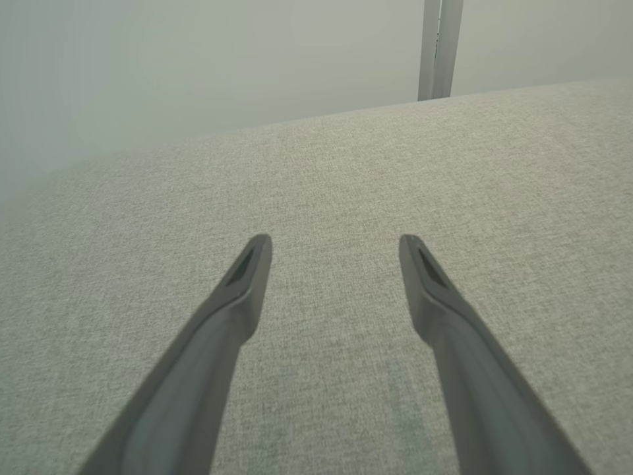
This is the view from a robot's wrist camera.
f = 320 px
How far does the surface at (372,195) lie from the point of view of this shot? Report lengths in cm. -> Approximately 22.5 centimeters
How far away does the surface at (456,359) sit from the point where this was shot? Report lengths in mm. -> Approximately 70 millimeters
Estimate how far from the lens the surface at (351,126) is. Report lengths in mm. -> Approximately 325 millimeters
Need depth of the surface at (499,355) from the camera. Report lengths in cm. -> Approximately 6.6 centimeters
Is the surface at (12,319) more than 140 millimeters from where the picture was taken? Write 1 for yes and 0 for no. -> 1
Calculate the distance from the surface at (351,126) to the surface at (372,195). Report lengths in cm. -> Approximately 13.1 centimeters
